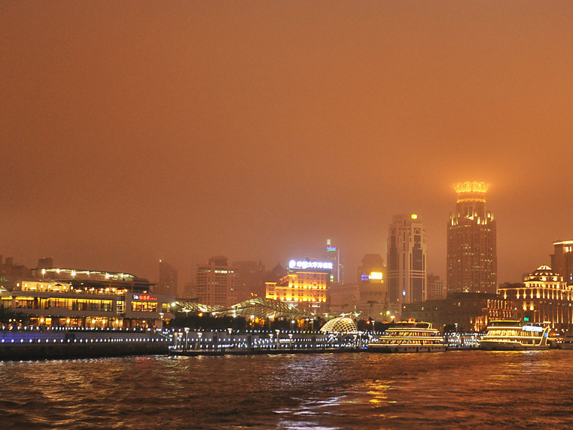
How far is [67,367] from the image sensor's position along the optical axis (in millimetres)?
76900

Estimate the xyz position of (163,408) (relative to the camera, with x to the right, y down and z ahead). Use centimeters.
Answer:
(-727, 1149, 3847)

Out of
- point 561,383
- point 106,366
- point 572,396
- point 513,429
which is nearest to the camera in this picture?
point 513,429

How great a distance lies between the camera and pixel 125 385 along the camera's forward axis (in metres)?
53.2

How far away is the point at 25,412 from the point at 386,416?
19.8 metres

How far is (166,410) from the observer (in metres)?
37.8

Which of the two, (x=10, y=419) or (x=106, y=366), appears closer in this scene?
(x=10, y=419)

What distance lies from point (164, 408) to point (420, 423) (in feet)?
49.2

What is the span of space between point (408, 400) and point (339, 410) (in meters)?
7.83

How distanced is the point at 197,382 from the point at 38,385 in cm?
1365

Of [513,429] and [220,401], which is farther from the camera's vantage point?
[220,401]

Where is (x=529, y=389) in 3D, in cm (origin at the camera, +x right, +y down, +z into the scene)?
(2088, 1505, 5606)

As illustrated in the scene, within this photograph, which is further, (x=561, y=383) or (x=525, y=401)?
(x=561, y=383)

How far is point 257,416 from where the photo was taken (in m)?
36.0

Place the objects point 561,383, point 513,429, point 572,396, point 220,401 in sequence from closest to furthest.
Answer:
point 513,429 < point 220,401 < point 572,396 < point 561,383

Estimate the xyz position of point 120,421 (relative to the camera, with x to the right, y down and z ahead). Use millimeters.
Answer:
(-8384, 10415, 32660)

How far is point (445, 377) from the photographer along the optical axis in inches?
2729

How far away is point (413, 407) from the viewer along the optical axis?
4108cm

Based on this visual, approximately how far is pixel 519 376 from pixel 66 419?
55.2 meters

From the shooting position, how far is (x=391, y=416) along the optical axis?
36.5 meters

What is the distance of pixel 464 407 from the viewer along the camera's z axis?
41386 mm

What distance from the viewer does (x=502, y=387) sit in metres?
57.5

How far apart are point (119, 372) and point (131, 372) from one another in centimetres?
129
